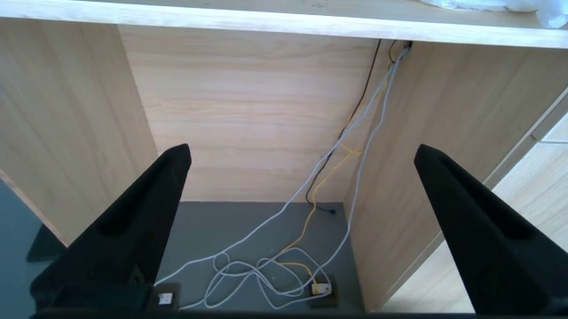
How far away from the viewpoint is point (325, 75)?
0.825 m

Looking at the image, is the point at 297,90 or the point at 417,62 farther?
the point at 297,90

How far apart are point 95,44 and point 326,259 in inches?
36.24

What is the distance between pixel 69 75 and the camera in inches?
21.66

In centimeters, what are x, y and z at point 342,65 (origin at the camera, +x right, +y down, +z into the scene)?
(15.4, -28.4, 80.3)

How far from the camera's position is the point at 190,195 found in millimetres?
1164

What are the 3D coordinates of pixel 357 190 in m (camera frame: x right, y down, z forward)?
(0.257, 0.073, 1.066)

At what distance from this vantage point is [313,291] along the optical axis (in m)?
1.014

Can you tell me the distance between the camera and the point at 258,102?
0.874 m

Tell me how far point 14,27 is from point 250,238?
2.816ft

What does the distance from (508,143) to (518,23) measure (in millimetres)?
223

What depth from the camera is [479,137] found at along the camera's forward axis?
515 millimetres

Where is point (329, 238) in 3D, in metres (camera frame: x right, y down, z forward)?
(0.168, 0.257, 1.126)

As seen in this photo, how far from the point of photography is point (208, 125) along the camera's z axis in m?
0.923

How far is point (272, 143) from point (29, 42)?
0.650 meters

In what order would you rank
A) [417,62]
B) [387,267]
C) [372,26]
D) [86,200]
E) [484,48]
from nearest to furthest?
[372,26], [484,48], [86,200], [417,62], [387,267]

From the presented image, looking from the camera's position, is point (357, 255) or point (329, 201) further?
point (329, 201)

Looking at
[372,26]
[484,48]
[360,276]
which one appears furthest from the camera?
[360,276]

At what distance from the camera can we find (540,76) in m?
0.411

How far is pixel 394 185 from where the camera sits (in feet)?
2.638

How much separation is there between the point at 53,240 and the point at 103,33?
0.730m

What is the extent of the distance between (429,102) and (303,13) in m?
0.484

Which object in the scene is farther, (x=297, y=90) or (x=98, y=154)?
(x=297, y=90)
